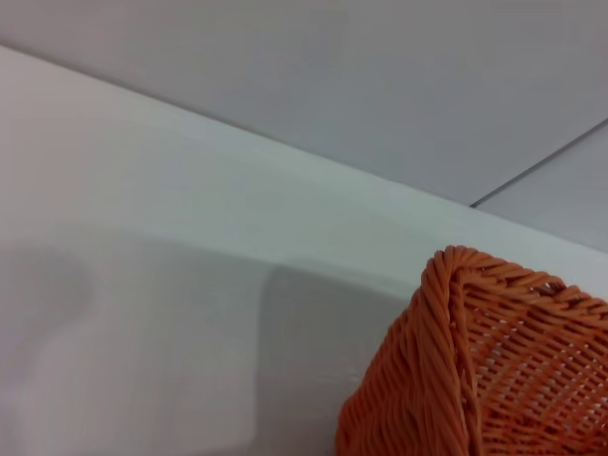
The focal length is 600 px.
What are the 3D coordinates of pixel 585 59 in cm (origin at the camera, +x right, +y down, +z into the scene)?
(14.5, -8.7, 31.4)

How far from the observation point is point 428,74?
0.321 meters

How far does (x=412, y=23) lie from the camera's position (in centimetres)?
28.7

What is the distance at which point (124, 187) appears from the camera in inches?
11.95

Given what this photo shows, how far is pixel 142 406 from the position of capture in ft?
0.860

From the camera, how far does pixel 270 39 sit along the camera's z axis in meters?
0.293

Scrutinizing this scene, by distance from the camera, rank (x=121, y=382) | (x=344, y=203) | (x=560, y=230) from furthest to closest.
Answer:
(x=560, y=230) > (x=344, y=203) > (x=121, y=382)

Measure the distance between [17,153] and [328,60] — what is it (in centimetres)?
15.7

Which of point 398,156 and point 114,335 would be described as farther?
point 398,156

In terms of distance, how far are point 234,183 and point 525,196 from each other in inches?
8.96

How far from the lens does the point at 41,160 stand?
0.288m

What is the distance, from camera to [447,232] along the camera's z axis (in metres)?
0.433

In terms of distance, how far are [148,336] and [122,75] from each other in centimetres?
13.5

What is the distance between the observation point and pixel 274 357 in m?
0.309

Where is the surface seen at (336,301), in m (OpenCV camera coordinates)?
(0.019, 0.043, 0.350)

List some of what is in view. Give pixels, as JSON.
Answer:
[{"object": "orange basket", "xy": [485, 367]}]

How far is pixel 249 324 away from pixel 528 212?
0.865ft

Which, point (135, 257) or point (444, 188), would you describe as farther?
point (444, 188)
